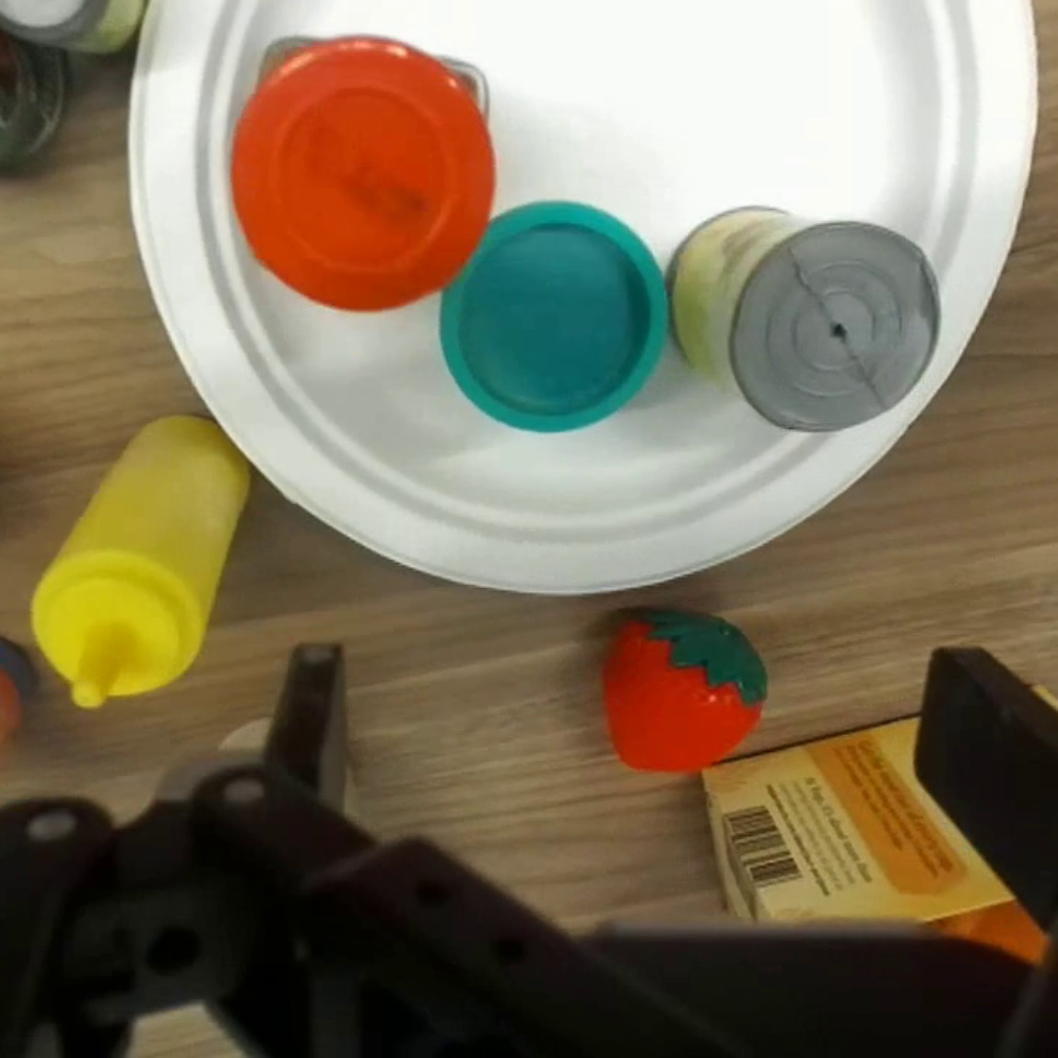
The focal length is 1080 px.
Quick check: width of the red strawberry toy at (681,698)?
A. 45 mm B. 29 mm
A.

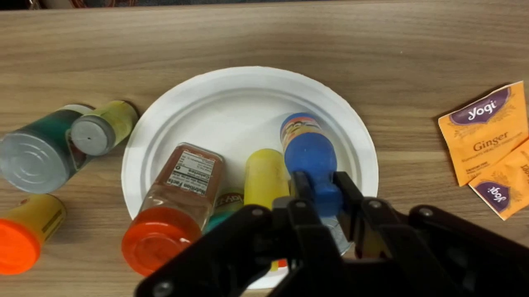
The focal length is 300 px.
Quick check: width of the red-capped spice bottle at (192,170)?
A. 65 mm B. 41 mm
B.

